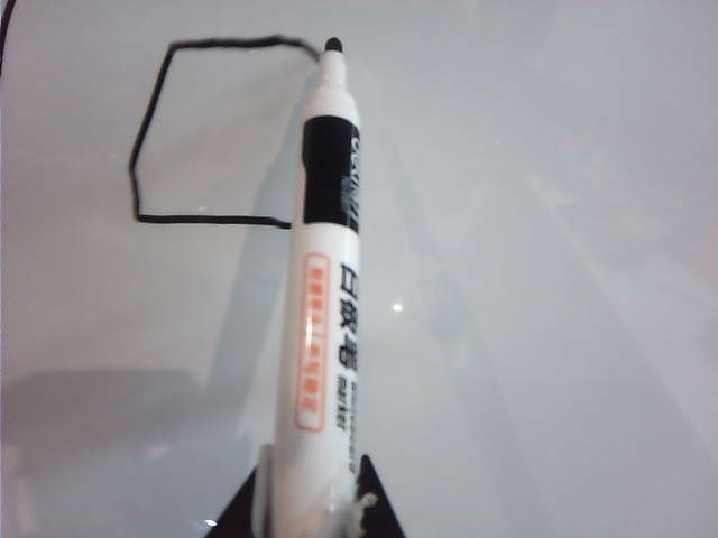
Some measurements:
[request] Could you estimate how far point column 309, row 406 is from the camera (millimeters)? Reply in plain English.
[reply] Point column 309, row 406 appears at a camera distance of 93 mm.
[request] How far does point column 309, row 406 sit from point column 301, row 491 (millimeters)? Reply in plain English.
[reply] As the crow flies, point column 301, row 491 to point column 309, row 406 is 14 mm.
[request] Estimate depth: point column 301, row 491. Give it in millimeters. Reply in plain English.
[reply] The z-distance from the camera to point column 301, row 491 is 87 mm.
